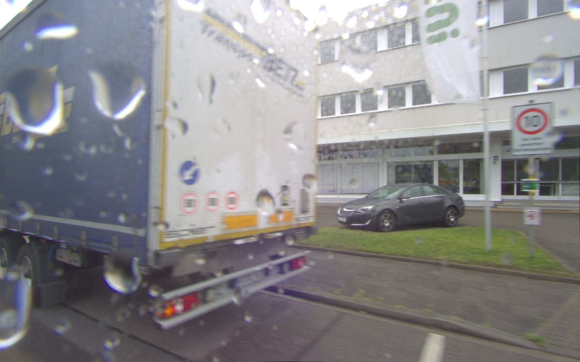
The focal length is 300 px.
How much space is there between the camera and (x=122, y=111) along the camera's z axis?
246 cm

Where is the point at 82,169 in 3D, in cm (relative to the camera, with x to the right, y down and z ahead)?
(-198, -15, 283)

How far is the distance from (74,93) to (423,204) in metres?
9.21

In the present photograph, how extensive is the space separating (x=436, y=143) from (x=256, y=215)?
17.1 m

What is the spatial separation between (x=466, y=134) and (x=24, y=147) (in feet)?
54.9

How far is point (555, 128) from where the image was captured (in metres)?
5.14

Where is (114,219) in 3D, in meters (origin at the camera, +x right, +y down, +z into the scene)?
(-1.47, 0.26, 2.48)

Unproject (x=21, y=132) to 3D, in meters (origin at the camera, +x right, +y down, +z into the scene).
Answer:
(-3.42, -0.66, 3.77)

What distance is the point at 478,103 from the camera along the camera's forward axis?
19.8 feet

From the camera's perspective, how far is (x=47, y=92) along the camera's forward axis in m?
3.34

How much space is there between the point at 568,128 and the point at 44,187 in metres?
18.6

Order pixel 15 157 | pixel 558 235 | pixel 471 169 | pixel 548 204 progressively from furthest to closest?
pixel 471 169
pixel 548 204
pixel 558 235
pixel 15 157

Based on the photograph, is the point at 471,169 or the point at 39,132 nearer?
the point at 39,132

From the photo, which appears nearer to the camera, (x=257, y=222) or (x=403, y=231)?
(x=257, y=222)

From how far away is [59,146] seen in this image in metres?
3.12

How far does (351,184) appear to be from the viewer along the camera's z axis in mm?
19836

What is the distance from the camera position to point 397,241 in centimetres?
725

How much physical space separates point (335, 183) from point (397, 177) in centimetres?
546

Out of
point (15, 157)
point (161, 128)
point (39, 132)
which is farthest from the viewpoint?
point (15, 157)

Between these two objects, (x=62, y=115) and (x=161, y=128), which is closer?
(x=161, y=128)

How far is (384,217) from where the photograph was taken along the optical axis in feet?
29.4

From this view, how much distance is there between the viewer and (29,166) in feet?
11.7

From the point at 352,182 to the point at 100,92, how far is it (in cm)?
1816
